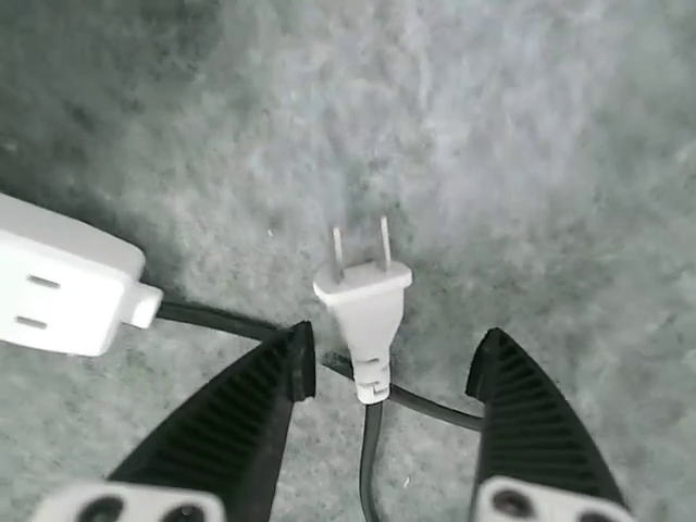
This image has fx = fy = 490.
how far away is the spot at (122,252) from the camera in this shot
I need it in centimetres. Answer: about 13.0cm
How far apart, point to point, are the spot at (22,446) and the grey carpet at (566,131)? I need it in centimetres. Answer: about 19.8cm
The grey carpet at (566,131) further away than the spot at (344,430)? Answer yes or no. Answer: no
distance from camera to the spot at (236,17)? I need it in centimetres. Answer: about 11.8cm
